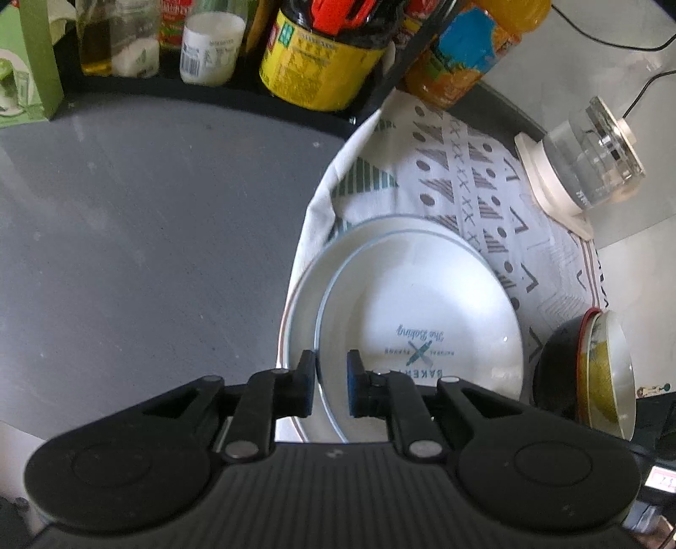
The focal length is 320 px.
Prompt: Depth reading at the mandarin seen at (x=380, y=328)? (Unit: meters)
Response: no mandarin in this image

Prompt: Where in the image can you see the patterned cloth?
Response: (x=477, y=178)

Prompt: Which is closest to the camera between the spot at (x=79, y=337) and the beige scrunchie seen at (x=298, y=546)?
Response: no beige scrunchie visible

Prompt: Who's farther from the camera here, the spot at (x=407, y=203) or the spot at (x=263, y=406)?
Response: the spot at (x=407, y=203)

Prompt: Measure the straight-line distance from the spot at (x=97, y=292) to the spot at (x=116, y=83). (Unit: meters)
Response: approx. 0.199 meters

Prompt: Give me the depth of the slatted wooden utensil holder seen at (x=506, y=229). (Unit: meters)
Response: not in this picture

